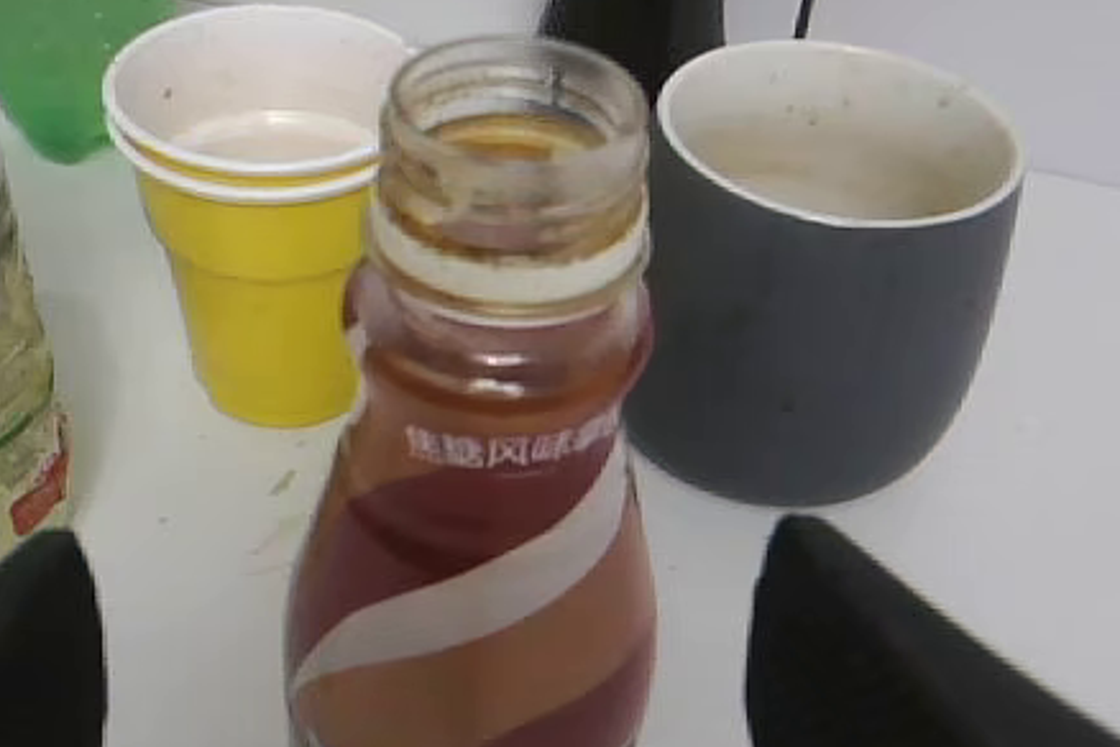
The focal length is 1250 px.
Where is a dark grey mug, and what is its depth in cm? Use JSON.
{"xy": [837, 182], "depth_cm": 31.0}
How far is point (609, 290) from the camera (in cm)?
13.2
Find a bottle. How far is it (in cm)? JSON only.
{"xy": [474, 615], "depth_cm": 15.3}
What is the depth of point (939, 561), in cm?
28.4
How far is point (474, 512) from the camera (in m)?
0.146
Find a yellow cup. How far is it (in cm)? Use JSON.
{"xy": [241, 106], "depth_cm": 30.6}
